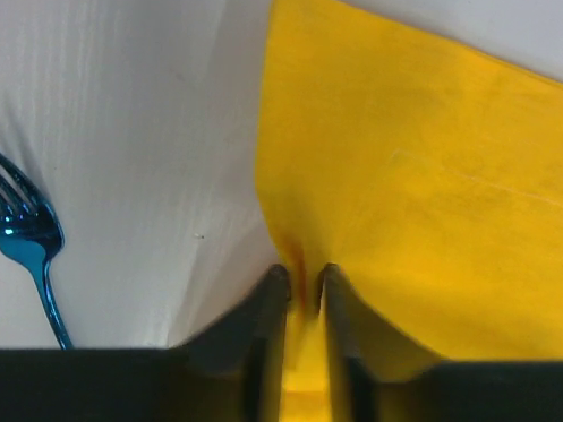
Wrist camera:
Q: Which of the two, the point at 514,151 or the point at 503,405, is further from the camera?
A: the point at 514,151
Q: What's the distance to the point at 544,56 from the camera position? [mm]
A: 158 millimeters
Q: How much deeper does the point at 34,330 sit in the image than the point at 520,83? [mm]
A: 35 millimeters
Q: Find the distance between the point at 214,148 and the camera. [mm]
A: 160 millimeters
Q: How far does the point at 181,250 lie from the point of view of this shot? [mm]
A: 176 millimeters
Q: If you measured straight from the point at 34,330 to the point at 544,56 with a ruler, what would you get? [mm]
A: 227 millimeters
